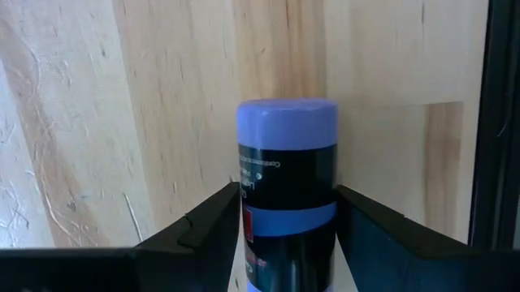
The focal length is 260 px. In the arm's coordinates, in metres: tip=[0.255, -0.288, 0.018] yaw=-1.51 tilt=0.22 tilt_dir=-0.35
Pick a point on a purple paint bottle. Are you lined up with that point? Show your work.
Purple paint bottle: at (286, 162)
Going straight down, the gripper lands at: (286, 194)
Error right in the picture: about -0.005 m
Error up in the picture: about 0.018 m
Picture right, in the arm's axes = (cos(yaw), sin(yaw)) = (cos(-1.51), sin(-1.51)) = (0.061, -0.998)
Picture up, in the arm's axes = (-sin(yaw), cos(yaw)) = (0.998, 0.061)
Move = error right * picture right + error up * picture up = -0.005 * (0.061, -0.998) + 0.018 * (0.998, 0.061) = (0.018, 0.006) m
Target = tip + move = (0.255, -0.288) + (0.018, 0.006) = (0.273, -0.282) m
Distance to move = sqrt(0.018^2 + 0.006^2) = 0.019 m
Lined up (within 0.02 m)? 0.019 < 0.02, so yes
